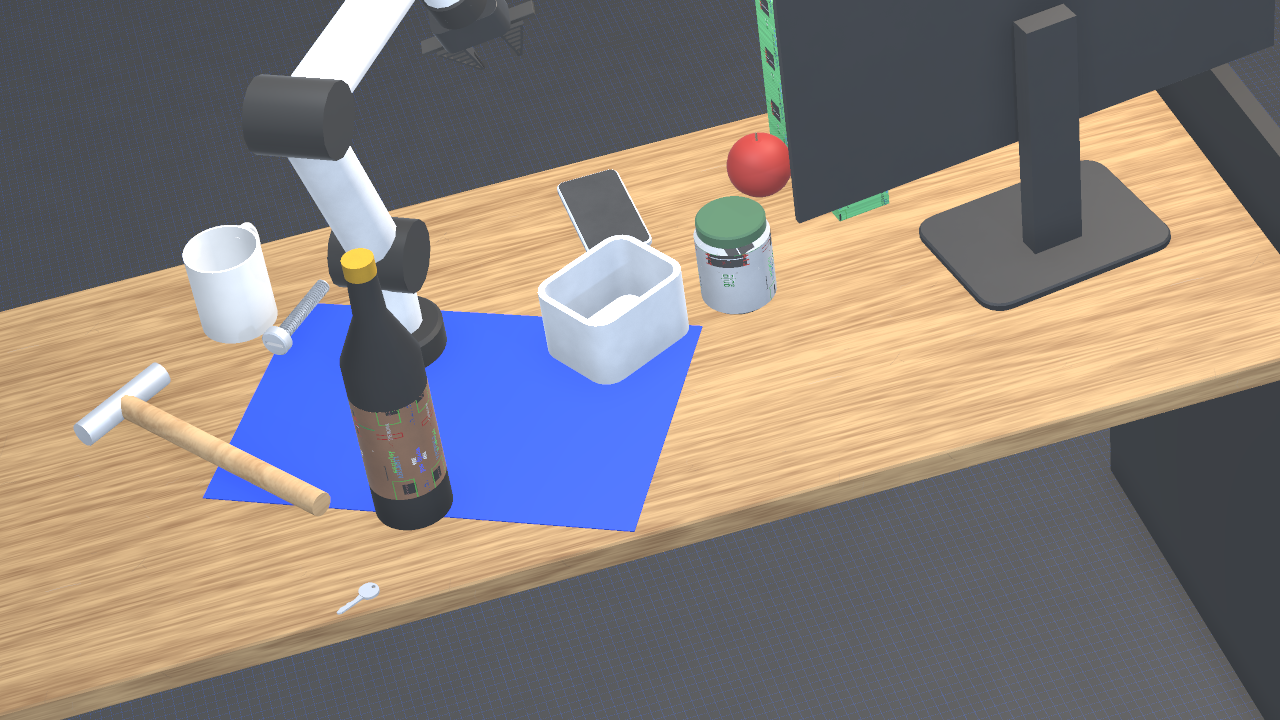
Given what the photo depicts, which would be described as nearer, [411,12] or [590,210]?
[590,210]

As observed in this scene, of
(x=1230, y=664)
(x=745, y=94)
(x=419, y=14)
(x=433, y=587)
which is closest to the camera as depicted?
(x=433, y=587)

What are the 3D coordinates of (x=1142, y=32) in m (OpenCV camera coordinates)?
(0.499, -0.325, 2.841)

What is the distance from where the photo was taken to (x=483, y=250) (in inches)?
119.99

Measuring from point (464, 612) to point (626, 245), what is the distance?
2.827 ft

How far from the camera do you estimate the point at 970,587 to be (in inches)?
139.81

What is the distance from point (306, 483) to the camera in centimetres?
275.9

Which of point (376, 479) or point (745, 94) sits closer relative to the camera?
point (376, 479)

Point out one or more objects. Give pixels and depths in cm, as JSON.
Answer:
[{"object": "key", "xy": [364, 593], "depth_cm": 266.4}, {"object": "mug", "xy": [230, 283], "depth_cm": 292.8}]

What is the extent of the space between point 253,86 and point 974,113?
70.7 centimetres

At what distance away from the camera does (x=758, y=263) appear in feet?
9.433

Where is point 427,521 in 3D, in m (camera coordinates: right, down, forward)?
(-0.202, 0.154, 2.723)

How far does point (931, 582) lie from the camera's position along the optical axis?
140.39 inches

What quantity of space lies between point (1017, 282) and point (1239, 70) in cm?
155.9

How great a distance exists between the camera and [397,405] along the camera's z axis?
2.627m

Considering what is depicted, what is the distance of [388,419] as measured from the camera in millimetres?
2635

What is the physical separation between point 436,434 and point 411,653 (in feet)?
3.102

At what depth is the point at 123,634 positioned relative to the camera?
266.5cm
